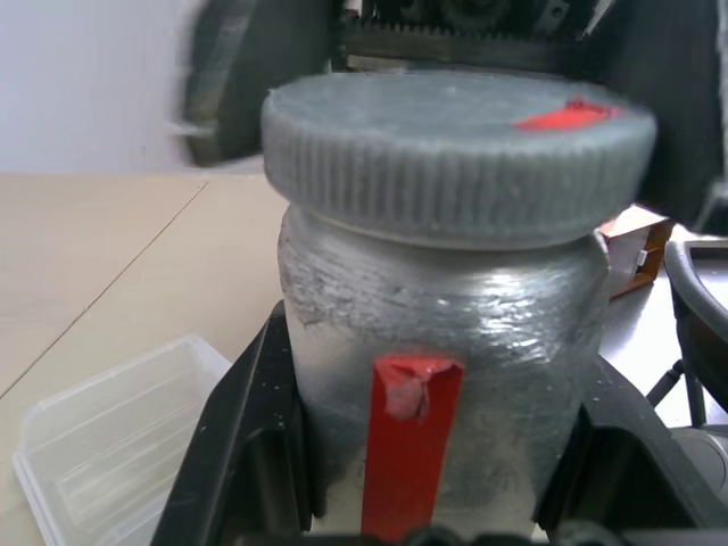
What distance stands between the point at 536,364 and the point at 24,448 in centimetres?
30.9

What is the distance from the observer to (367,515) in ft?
0.204

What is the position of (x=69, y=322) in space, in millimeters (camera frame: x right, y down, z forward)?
(-249, 41, 375)

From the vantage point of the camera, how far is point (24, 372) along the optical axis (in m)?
0.320

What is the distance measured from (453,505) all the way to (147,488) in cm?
23.9

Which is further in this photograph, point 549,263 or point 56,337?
point 56,337

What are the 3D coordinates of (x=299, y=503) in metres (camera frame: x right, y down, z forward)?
(-0.009, 0.033, 0.065)

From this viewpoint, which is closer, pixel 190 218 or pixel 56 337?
pixel 56 337

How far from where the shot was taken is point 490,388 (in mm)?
54

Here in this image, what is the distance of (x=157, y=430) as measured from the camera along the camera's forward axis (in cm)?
27.3

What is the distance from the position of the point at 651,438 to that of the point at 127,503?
25.9 centimetres

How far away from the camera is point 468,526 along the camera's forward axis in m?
0.064

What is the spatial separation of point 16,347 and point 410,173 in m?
0.411

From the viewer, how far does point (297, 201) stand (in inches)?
2.22

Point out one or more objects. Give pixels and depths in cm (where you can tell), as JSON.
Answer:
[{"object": "box", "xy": [121, 427]}, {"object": "jar", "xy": [438, 341], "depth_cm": 5.3}]

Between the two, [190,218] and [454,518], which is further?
[190,218]

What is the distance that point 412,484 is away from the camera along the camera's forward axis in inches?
2.27

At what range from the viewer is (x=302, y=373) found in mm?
62
